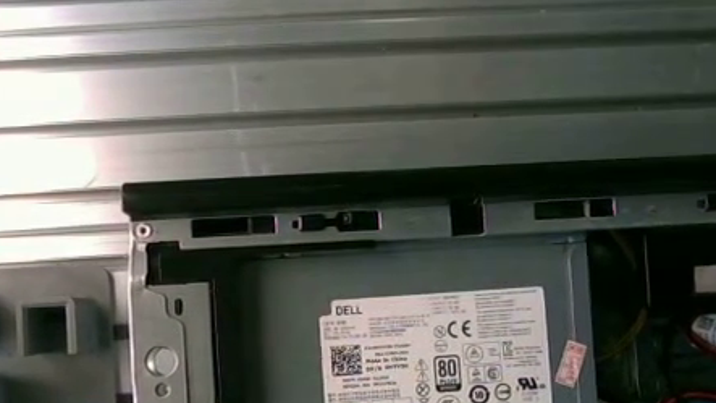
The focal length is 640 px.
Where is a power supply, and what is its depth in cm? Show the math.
Location: (393, 381)
Opposite edges: (181, 368), (588, 342)
Size in pixels = √((588 - 181)² + (368 - 342)²) = 408 px
Real size ≈ 13.7 cm
Distance = focal length · real size / size in pixels = 640 · 13.7 / 408 = 21.5 cm
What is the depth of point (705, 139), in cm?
37.6
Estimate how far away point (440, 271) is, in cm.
21.5
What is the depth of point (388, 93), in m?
0.375
